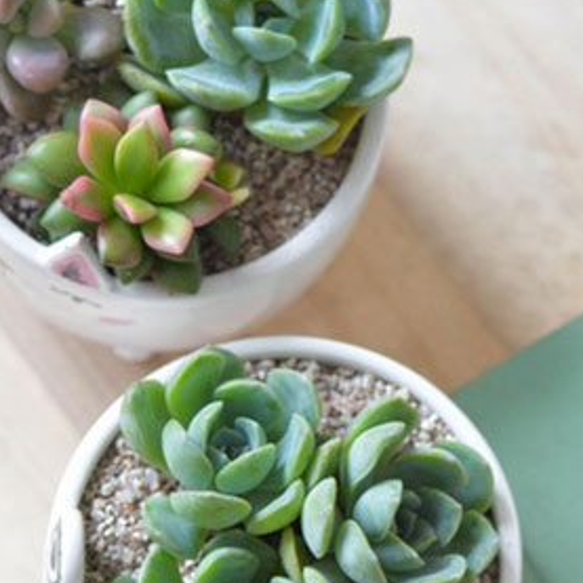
Give your best guess for how wide the pink-tipped succulent at pixel (133, 188) is.
Answer:
approximately 4.2 cm
The echeveria rosette at pixel (394, 531) is how far from the camera?
Answer:
approximately 56.8 cm
Depth of the pink-tipped succulent at pixel (133, 188) from the viewer?
Answer:
approximately 58.9 cm
